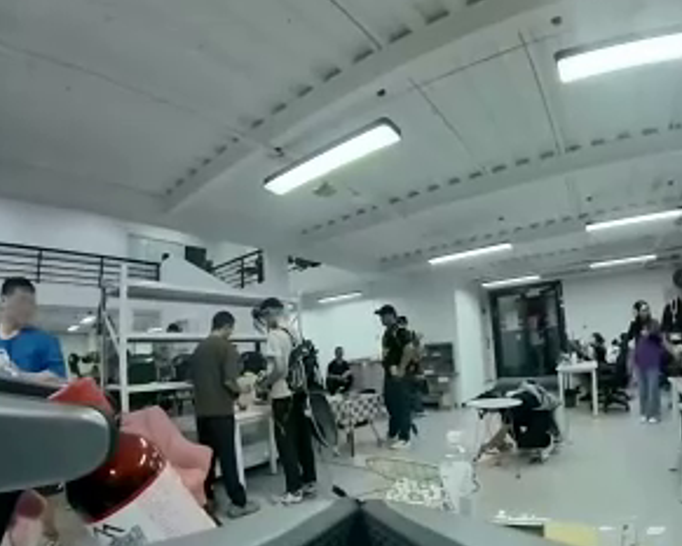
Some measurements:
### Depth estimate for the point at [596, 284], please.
4.8 m.

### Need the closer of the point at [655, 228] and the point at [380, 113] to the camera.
The point at [380, 113].

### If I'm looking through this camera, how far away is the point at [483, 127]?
2.8 m.

